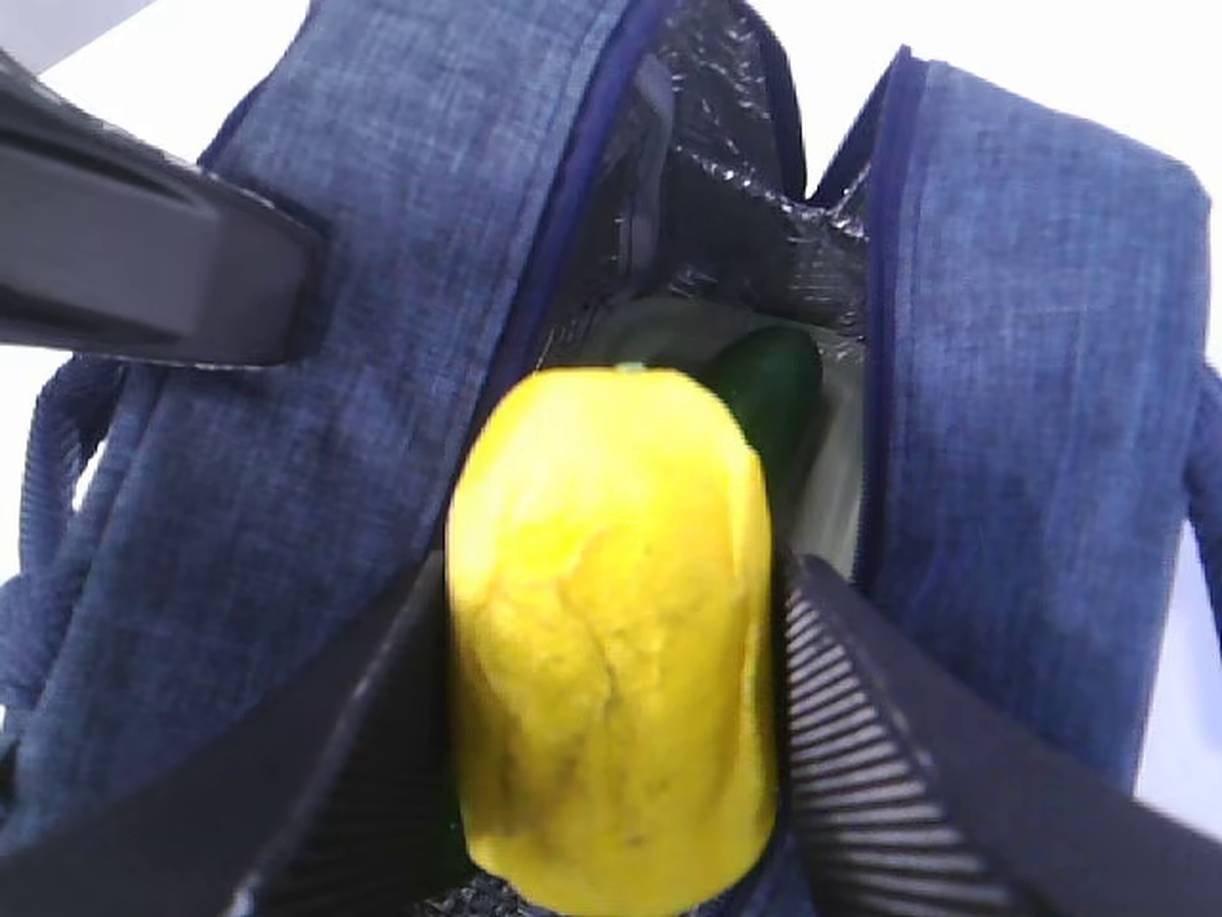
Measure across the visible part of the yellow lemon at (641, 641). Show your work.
True size: about 3.7 cm
Edges: (451, 646), (769, 639)
Size in the image = sqrt((769 - 451)^2 + (646 - 639)^2) = 318 px
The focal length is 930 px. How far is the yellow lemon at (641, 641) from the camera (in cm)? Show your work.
Distance from the camera = focal length * true size / size in the image = 930 * 3.7 / 318 = 10.8 cm
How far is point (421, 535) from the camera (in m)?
0.149
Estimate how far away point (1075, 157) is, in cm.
15.5
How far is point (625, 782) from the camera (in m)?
0.101
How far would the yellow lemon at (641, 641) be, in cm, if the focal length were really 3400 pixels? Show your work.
Distance from the camera = focal length * true size / size in the image = 3400 * 3.7 / 318 = 39.6 cm
